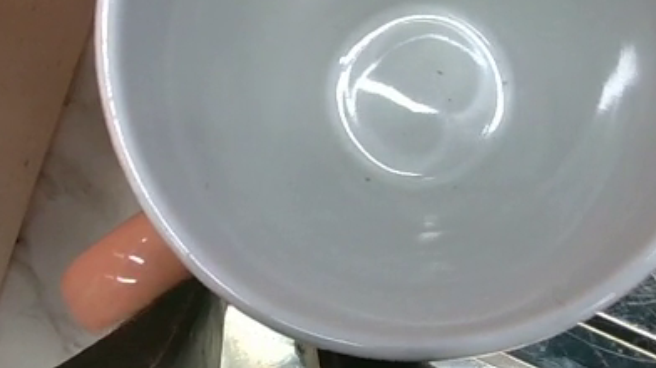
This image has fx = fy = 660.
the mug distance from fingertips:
3 in
